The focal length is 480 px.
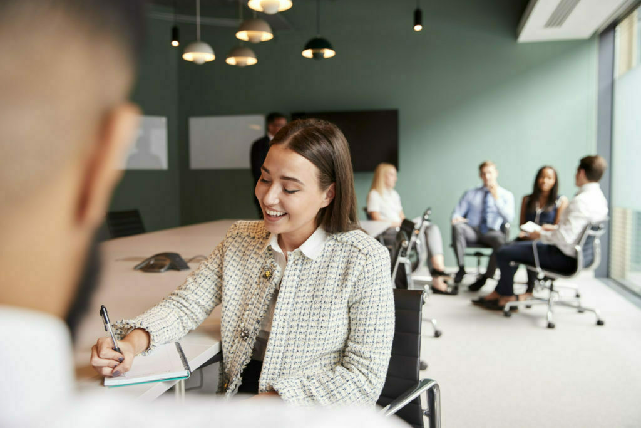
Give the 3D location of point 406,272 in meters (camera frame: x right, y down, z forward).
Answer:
(0.62, 0.42, 3.46)

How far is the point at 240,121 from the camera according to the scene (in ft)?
20.1

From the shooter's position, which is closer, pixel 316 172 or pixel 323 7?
pixel 316 172

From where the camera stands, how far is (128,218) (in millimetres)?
458

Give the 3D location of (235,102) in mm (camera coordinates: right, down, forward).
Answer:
(-1081, -1420, 6141)

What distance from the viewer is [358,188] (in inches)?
235

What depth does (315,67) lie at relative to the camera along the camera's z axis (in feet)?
19.4

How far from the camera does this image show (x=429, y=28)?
5676 mm

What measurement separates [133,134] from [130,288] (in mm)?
1577

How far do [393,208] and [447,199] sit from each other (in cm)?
117

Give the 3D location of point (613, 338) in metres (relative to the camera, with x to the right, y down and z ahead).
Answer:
(1.93, 0.82, 3.18)

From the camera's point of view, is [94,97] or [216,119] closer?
[94,97]

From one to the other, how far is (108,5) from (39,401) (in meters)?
0.17

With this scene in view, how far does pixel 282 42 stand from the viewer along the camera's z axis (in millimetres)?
5980

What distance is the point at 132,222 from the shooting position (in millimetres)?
378

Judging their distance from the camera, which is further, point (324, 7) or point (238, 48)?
point (324, 7)

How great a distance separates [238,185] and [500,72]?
11.3ft

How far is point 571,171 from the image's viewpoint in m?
5.40

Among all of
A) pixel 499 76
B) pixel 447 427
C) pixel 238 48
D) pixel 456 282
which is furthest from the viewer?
pixel 499 76

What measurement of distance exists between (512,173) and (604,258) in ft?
4.30

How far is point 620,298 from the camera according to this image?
14.0 ft

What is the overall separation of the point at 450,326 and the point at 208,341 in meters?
2.62

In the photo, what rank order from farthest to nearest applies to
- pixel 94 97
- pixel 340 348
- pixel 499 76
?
1. pixel 499 76
2. pixel 340 348
3. pixel 94 97
